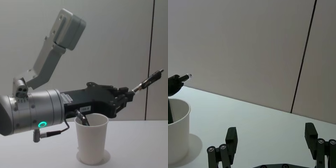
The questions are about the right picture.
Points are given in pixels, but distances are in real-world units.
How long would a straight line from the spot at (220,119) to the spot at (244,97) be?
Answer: Roughly 11.7 centimetres
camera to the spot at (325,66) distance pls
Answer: Roughly 42.9 centimetres
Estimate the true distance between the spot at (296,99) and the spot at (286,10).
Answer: Roughly 25.8 centimetres
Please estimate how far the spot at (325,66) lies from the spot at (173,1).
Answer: Roughly 47.2 centimetres
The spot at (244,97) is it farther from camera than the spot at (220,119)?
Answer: Yes
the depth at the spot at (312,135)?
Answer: Roughly 14.5 centimetres
